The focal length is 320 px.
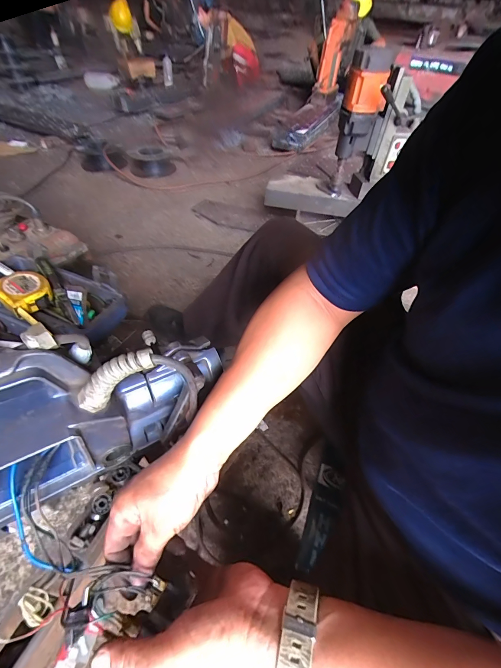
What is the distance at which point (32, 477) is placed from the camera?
0.30 metres

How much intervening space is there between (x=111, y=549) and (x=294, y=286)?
0.32 meters

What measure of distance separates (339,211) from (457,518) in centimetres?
128.1

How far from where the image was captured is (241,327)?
727 millimetres

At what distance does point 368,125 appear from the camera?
1056 millimetres

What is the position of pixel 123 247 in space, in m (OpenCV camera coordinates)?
(-0.508, -0.348, 1.268)

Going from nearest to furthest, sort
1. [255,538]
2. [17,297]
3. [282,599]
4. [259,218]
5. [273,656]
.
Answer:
[273,656], [282,599], [17,297], [255,538], [259,218]

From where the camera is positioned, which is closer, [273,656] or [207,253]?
[273,656]

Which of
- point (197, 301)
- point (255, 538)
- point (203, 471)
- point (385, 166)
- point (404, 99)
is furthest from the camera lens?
point (385, 166)

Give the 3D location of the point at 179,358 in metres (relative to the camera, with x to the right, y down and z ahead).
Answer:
(-0.082, 0.028, 0.368)

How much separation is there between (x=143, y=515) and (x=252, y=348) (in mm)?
193

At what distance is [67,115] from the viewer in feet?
7.28

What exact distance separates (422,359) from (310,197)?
3.881 ft

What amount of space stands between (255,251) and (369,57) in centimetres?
85.8

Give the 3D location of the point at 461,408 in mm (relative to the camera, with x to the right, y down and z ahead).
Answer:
(146, 52, 219)

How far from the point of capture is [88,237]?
1.23 meters

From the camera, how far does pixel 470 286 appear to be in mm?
206

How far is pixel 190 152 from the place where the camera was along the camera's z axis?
6.785 feet

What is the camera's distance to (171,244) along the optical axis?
1.32 meters

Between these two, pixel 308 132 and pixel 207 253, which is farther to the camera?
pixel 308 132

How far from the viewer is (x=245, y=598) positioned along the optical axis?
0.26 meters

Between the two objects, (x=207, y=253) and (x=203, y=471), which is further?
(x=207, y=253)

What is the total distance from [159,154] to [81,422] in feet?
6.47
